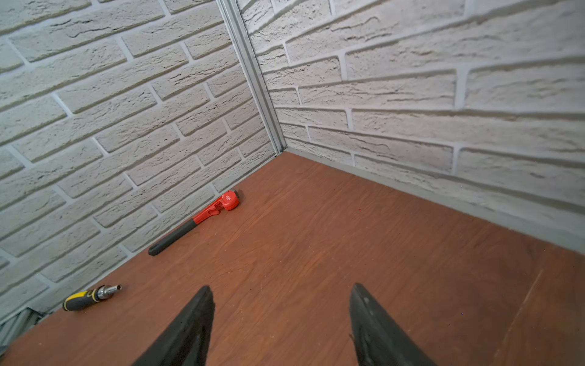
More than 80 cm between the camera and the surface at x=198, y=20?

No

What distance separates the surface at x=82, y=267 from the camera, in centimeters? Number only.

50.6

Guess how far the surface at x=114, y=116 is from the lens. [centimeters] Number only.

46.3

